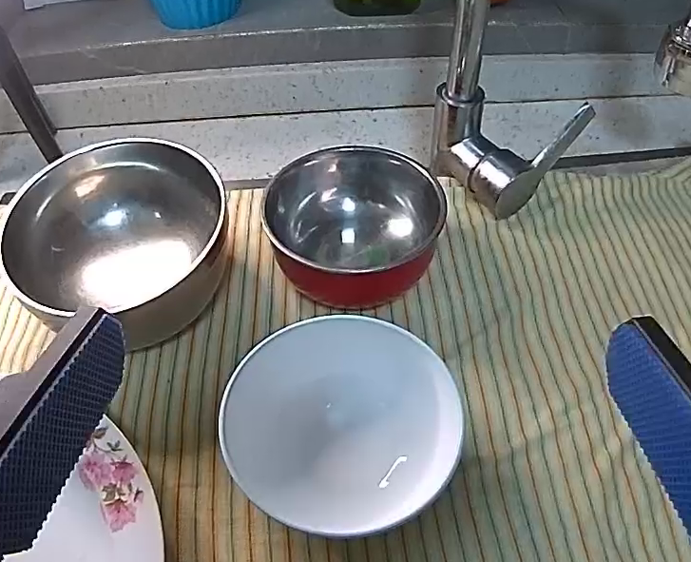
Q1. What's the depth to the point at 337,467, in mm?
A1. Around 288 millimetres.

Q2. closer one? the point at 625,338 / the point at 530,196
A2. The point at 625,338 is in front.

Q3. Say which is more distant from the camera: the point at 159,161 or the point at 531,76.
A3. I'd go with the point at 531,76.

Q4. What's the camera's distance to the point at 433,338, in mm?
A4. Somewhere near 351 millimetres.

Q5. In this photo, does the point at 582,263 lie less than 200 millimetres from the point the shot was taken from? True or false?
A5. false

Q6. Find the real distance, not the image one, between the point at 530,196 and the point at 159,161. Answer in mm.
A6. It's about 258 millimetres.

